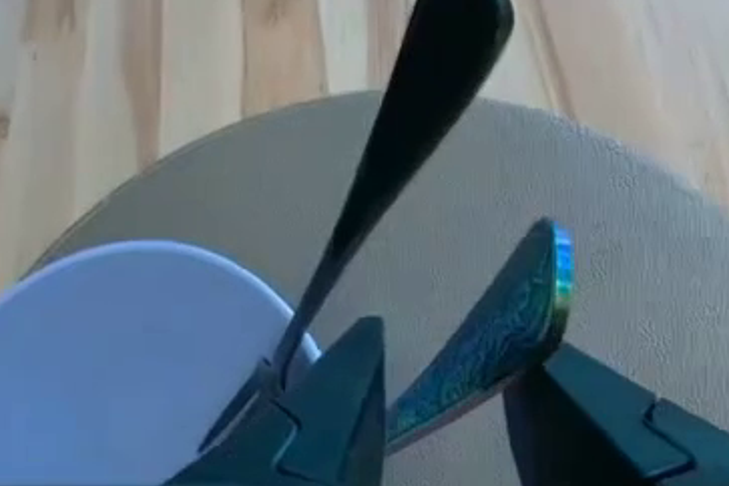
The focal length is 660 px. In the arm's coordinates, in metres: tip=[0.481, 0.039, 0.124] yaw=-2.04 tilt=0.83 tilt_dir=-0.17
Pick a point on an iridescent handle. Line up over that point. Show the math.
Iridescent handle: at (493, 340)
Where the gripper would land: (457, 350)
Gap right in the picture ≈ 0.009 m
Gap up in the picture ≈ -0.004 m
Picture right, in the arm's axes = (cos(yaw), sin(yaw)) = (cos(-2.04), sin(-2.04)) = (-0.452, -0.892)
Picture up, in the arm's axes = (-sin(yaw), cos(yaw)) = (0.892, -0.452)
Move = gap right * picture right + gap up * picture up = 0.009 * (-0.452, -0.892) + (-0.004) * (0.892, -0.452) = (-0.008, -0.006) m
New position = tip + move = (0.481, 0.039) + (-0.008, -0.006) = (0.473, 0.033) m
Length of the move = sqrt((-0.008)^2 + (-0.006)^2) = 0.010 m
Lined up to begin with (within 0.02 m)? 0.010 < 0.02, so yes
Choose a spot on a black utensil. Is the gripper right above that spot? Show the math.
Black utensil: at (394, 147)
Where the gripper would land: (457, 350)
Gap right in the picture ≈ -0.008 m
Gap up in the picture ≈ 0.035 m
Picture right, in the arm's axes = (cos(yaw), sin(yaw)) = (cos(-2.04), sin(-2.04)) = (-0.452, -0.892)
Picture up, in the arm's axes = (-sin(yaw), cos(yaw)) = (0.892, -0.452)
Move = gap right * picture right + gap up * picture up = -0.008 * (-0.452, -0.892) + 0.035 * (0.892, -0.452) = (0.035, -0.009) m
New position = tip + move = (0.481, 0.039) + (0.035, -0.009) = (0.516, 0.030) m
Length of the move = sqrt(0.035^2 + (-0.009)^2) = 0.036 m
Lined up (within 0.02 m)? 0.036 >= 0.02, so no
